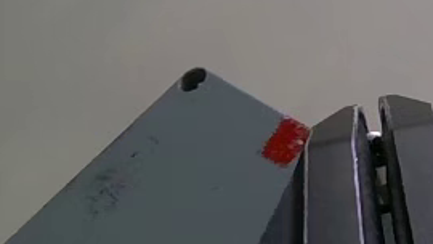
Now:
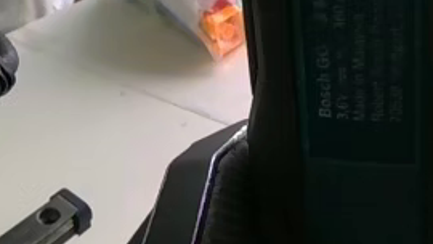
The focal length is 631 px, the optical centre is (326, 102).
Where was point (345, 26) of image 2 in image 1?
moved
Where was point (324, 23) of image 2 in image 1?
moved
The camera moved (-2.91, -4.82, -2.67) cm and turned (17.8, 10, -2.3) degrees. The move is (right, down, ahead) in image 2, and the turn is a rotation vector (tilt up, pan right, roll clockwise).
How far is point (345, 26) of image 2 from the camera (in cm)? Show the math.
In image 1: it moved, so can't triangulate
Estimated depth ≈ 6.7 cm
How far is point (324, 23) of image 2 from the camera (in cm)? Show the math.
In image 1: it moved, so can't triangulate
Estimated depth ≈ 6.7 cm
